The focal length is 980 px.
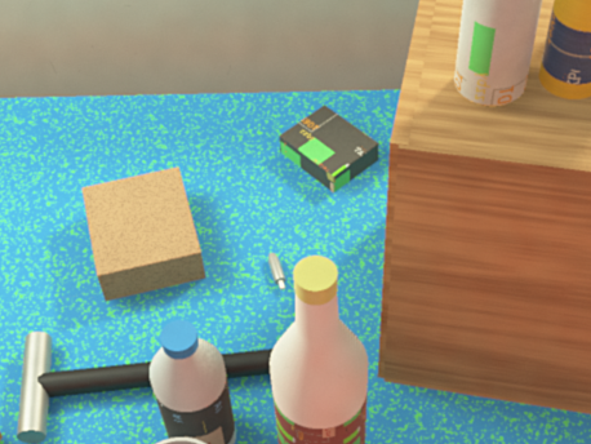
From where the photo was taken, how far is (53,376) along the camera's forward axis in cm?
93.8

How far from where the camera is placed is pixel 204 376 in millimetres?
806

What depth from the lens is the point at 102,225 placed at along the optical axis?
1.033m

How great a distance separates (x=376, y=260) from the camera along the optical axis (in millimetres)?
1046

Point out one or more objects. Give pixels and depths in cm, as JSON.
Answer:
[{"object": "box", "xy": [142, 234], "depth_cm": 102.3}, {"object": "can", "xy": [502, 5], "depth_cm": 65.0}]

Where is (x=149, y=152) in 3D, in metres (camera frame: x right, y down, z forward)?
(-0.174, -0.082, 1.163)

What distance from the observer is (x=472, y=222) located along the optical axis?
745 millimetres

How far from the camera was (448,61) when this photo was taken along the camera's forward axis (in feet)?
2.486

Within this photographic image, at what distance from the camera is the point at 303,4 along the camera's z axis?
125.9 cm

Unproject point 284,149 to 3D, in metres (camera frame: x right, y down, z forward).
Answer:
(-0.013, -0.085, 1.141)

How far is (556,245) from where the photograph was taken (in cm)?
74.5

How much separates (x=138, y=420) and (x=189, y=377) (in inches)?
6.28
